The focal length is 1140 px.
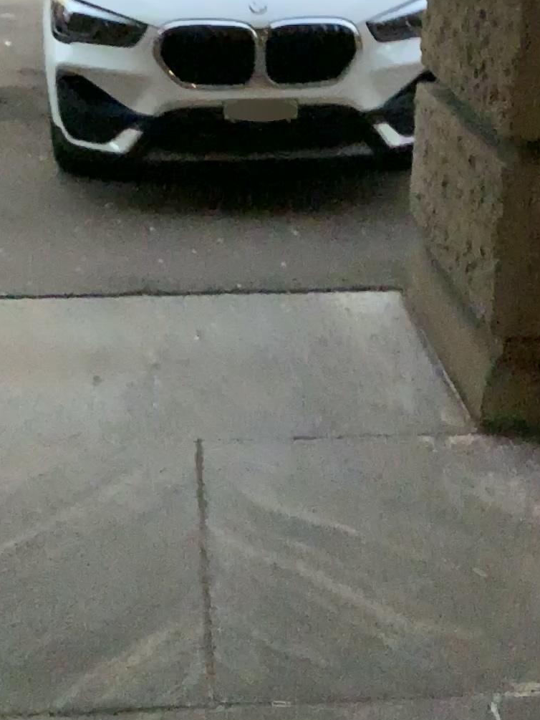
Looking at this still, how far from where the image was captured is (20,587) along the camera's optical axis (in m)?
2.38

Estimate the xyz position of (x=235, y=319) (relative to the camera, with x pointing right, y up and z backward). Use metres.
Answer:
(-0.11, 0.13, -3.73)

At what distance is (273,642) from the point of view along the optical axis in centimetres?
225

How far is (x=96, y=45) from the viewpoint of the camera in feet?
15.3

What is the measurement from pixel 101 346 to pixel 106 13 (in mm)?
1794

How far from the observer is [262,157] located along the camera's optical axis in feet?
16.1

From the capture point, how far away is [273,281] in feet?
13.3

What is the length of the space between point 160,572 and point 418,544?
563 millimetres

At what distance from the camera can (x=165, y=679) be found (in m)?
2.14

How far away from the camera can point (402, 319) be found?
3.71m

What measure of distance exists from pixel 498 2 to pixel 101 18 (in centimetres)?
236

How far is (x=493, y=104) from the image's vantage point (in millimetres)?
2762

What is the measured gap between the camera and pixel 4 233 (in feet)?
14.7

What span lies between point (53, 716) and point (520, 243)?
1.53 meters

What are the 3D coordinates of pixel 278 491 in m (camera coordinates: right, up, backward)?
(0.02, -0.31, -2.74)

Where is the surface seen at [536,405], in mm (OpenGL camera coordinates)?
(689, -115, -2996)
